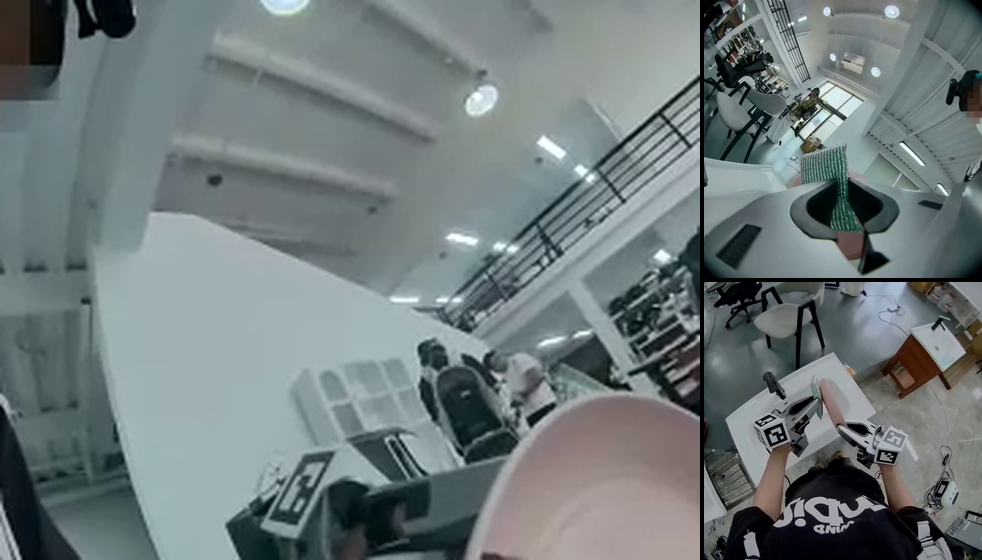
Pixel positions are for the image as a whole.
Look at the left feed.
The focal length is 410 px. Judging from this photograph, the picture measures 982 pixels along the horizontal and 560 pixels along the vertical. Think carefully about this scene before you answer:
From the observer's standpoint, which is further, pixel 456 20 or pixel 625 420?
pixel 456 20

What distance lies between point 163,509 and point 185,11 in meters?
1.669

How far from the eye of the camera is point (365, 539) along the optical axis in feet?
0.636

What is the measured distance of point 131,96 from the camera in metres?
1.444

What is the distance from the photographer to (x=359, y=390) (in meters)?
2.978

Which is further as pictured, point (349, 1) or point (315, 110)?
point (315, 110)

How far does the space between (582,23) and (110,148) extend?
238.02 inches

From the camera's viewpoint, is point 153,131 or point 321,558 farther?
point 153,131

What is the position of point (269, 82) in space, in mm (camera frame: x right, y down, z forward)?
(-1057, -2429, 5132)

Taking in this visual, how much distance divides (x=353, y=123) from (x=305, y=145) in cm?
75.7

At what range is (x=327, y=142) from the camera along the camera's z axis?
6.133m

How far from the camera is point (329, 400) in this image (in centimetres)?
275.5

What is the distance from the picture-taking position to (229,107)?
17.030 feet

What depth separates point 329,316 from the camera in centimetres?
355.8

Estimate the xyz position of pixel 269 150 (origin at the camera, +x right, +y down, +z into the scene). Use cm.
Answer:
(-114.9, -180.1, 593.4)

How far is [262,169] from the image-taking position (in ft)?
19.629

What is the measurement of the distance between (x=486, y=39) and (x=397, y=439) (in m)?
5.795
